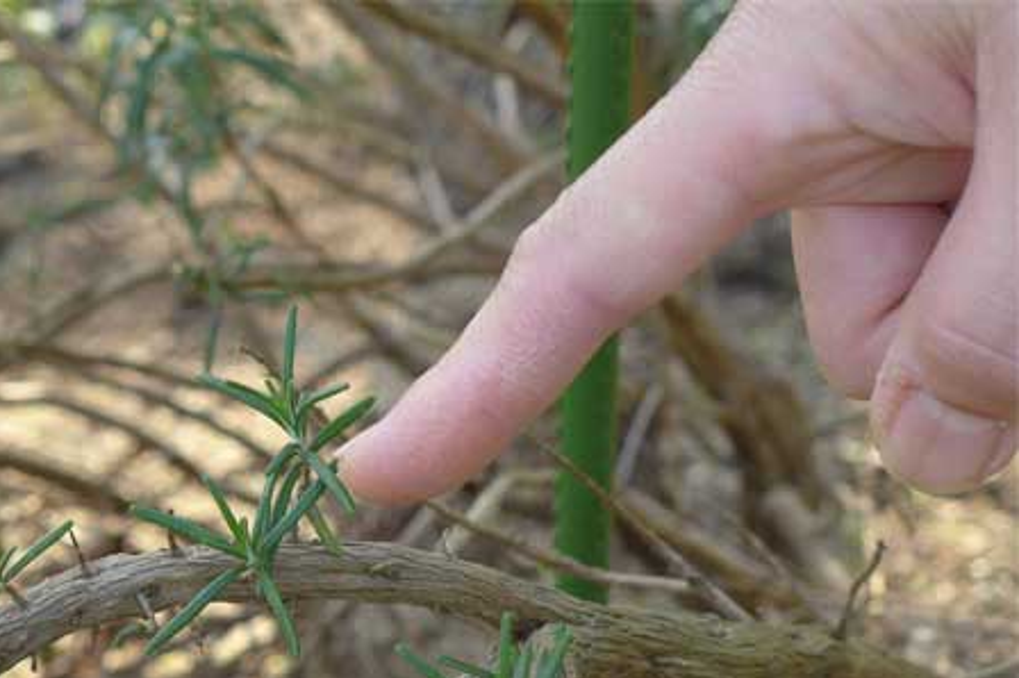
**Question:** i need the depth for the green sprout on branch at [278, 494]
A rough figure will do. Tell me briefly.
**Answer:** In camera coordinates, the green sprout on branch at [278, 494] has a depth of 11 inches.

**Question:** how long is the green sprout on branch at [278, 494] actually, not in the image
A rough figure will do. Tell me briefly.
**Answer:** A ruler laid along the green sprout on branch at [278, 494] would read about 2 inches.

